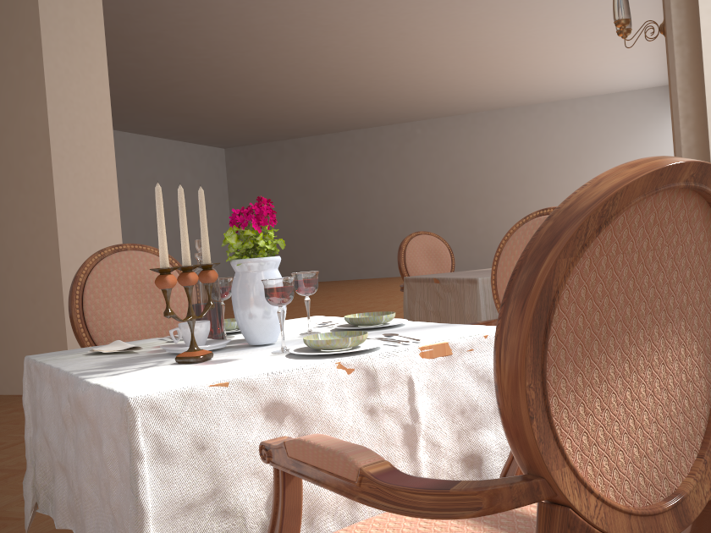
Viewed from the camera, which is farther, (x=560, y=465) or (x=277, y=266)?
(x=277, y=266)

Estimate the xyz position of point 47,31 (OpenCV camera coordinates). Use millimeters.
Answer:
(-2150, -1642, 5246)

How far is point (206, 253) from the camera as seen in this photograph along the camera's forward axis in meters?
1.42

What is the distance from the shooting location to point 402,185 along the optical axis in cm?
1961

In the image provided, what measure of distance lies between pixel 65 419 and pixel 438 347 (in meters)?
0.69

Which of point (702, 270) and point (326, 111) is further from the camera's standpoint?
point (326, 111)

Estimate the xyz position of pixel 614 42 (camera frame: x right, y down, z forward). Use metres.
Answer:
(4.42, -3.83, 12.73)

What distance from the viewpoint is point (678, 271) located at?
0.84 metres

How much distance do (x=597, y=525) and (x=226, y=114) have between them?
1642 centimetres

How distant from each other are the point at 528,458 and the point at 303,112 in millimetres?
16608

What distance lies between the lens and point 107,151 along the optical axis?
18.8ft

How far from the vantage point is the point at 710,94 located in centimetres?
367

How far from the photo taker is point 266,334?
1496 mm

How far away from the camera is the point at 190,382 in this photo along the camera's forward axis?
1134 mm

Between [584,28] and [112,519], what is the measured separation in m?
11.9

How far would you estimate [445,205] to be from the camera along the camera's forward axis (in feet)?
63.0

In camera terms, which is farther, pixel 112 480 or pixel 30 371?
pixel 30 371

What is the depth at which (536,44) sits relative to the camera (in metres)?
12.4

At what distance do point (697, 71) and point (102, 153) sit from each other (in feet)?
13.5

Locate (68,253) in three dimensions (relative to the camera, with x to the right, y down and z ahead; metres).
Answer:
(-2.02, -0.09, 5.30)

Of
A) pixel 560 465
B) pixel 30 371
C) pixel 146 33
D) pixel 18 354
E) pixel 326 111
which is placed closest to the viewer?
pixel 560 465

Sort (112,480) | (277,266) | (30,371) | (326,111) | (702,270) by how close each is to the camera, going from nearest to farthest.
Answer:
1. (702,270)
2. (112,480)
3. (277,266)
4. (30,371)
5. (326,111)

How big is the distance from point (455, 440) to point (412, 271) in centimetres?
328
